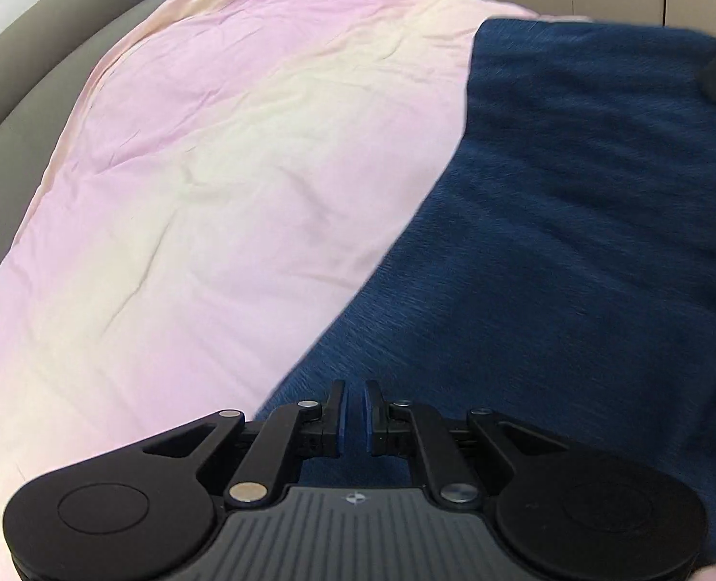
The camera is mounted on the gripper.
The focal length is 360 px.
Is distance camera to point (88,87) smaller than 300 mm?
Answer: No
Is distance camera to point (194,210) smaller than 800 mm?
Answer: Yes
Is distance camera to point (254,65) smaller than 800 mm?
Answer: Yes
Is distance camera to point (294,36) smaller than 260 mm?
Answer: No
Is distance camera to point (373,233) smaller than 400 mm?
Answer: Yes
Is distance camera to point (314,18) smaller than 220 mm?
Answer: No
